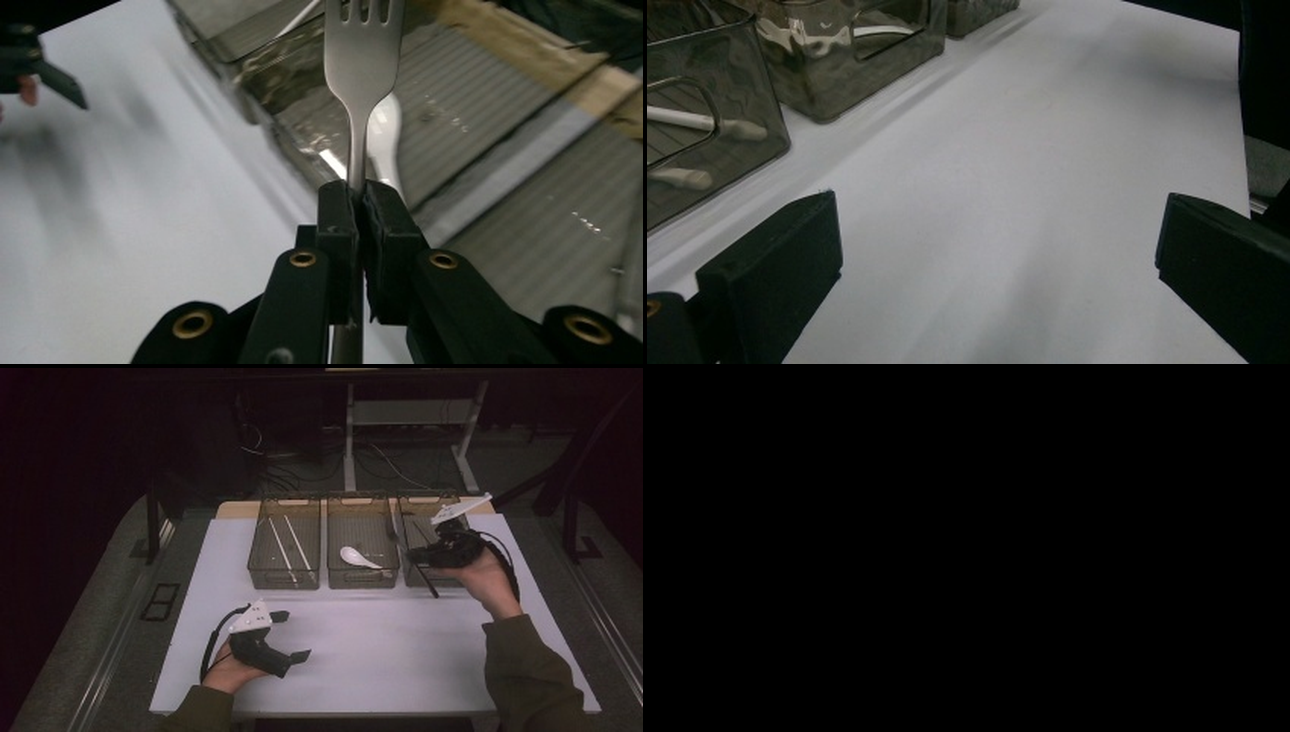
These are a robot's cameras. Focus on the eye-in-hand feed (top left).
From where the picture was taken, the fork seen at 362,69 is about 9.2 centimeters away.
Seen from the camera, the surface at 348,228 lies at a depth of 7.6 centimeters.
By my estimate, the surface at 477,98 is 30.9 centimeters from the camera.
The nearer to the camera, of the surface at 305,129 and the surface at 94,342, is the surface at 94,342.
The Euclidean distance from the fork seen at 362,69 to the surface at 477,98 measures 26.0 centimeters.
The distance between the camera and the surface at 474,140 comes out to 28.5 centimeters.
